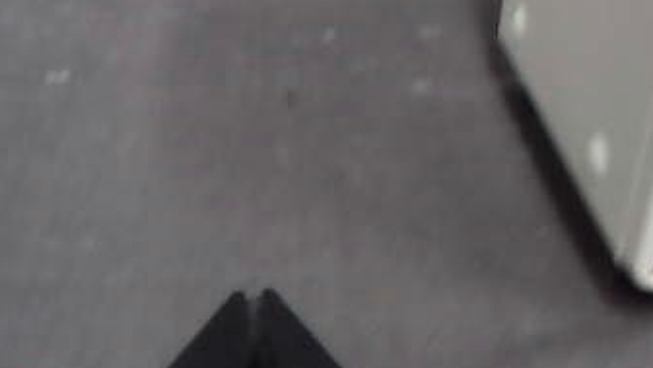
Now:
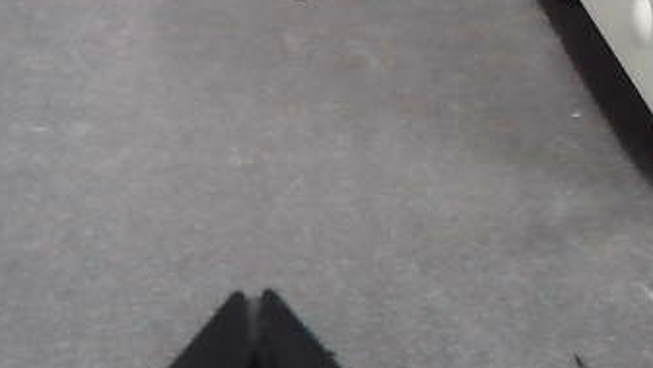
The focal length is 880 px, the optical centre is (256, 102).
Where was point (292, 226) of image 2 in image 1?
hidden
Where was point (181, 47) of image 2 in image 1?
[181, 158]
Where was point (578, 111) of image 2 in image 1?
[545, 229]
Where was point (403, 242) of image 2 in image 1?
[384, 361]
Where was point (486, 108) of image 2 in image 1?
[462, 224]
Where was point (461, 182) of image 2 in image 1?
[438, 300]
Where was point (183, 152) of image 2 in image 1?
[184, 268]
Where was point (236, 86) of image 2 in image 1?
[231, 199]
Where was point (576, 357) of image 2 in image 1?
out of view
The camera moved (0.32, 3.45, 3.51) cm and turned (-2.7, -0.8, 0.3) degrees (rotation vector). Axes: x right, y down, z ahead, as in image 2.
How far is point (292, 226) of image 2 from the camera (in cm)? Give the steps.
Same point in image 1: hidden, so can't triangulate
Estimated depth: about 31.7 cm
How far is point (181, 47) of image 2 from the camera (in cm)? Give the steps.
Same point in image 1: (181, 158)
Lens distortion: small
Corrected for the turn = (181, 158) rotated by (2.7, 0.8, -0.3) degrees = (194, 117)
Shift in y = 117 - 47 = 70 px
Pixels from centre = 117 - 102 = 15 px
Depth = (focal length * move down - pixels from centre * move ahead) / shift = (880 * 3.45 - 15 * 3.51) / 70 = (3036 - 52.65) / 70 = 2983.35 / 70 = 42.6 cm
